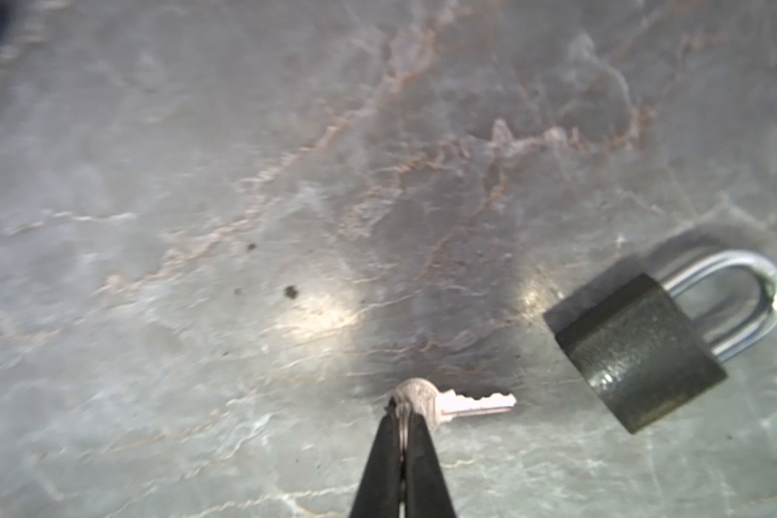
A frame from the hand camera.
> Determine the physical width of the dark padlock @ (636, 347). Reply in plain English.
About 31 mm, judging by the image.
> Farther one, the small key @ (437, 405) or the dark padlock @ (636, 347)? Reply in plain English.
the small key
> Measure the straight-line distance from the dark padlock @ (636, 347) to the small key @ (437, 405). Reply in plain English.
~58 mm
